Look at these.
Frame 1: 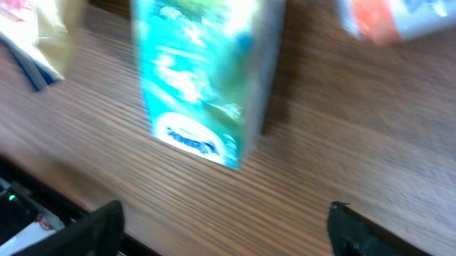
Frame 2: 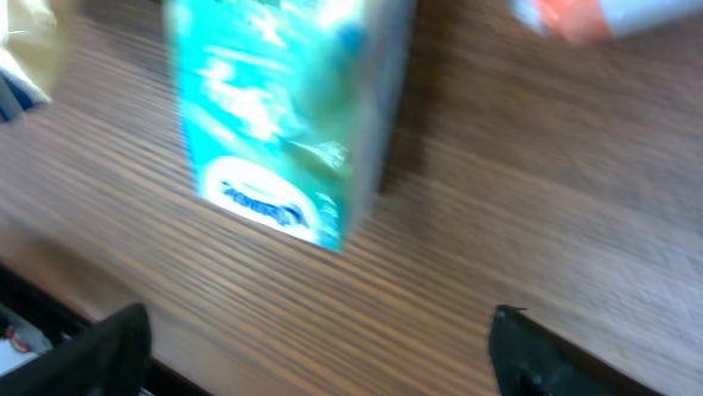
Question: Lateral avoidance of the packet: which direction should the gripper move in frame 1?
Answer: right

